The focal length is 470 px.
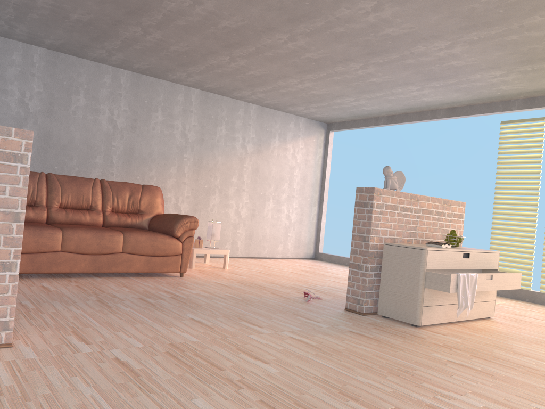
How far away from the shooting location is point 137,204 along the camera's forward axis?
5.35m

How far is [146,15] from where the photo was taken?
4359 mm

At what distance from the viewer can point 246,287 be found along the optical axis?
185 inches

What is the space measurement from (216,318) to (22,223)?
1.47 m

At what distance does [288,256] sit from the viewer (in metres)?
8.14

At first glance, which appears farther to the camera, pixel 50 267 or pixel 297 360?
pixel 50 267

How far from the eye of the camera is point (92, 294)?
3.70 m

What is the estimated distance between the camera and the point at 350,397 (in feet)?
6.76

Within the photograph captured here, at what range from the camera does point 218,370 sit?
2233 millimetres

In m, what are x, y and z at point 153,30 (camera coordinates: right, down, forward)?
(-1.19, -1.74, 4.71)

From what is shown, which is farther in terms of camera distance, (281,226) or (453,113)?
(281,226)

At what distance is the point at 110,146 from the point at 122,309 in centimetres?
342

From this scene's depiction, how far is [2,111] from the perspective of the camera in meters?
5.41

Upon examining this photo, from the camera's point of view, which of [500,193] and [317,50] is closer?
[317,50]

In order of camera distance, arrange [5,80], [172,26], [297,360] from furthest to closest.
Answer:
[5,80], [172,26], [297,360]

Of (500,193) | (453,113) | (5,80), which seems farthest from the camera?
(453,113)

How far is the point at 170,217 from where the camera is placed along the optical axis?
516cm

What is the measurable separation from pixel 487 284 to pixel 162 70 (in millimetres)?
4578

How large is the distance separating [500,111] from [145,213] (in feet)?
15.2

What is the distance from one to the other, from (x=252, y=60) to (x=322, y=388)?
13.5 ft

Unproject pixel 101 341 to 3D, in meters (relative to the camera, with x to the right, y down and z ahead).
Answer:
(-0.91, 0.73, 2.52)

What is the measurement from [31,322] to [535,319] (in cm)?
427

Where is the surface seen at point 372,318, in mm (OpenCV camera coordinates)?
(799, 914, 3779)
